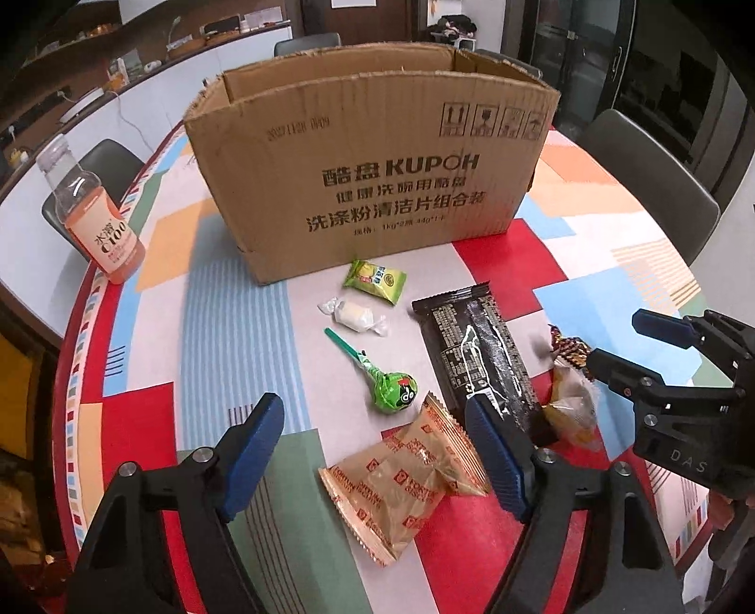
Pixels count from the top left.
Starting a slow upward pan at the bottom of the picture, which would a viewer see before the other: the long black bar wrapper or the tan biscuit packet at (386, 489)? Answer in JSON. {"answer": "the tan biscuit packet"}
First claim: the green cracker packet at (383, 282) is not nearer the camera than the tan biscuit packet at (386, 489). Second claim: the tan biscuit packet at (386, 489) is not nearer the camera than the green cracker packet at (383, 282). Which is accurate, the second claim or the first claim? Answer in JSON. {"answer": "the first claim"}
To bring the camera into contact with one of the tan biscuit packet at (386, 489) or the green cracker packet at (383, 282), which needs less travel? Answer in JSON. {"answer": "the tan biscuit packet"}
